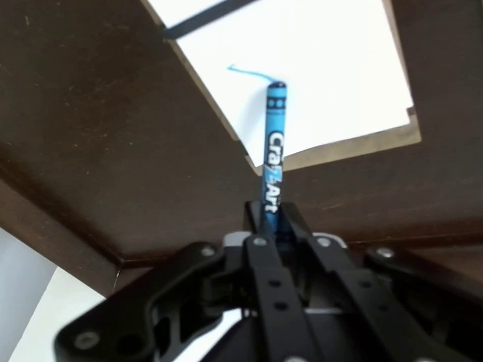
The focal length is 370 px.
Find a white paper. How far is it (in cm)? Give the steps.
Location: (318, 43)
Opposite edges: (212, 95), (394, 44)
Span in pixels = √((394 - 212)² + (95 - 44)²) = 189 px
Actual span ≈ 7.3 cm
Depth = focal length × actual span / span in pixels = 370 × 7.3 / 189 = 14.3 cm
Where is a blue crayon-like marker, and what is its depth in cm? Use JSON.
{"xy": [275, 94], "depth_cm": 14.7}
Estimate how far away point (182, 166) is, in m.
0.246
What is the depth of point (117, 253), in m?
0.376
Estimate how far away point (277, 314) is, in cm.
8.5
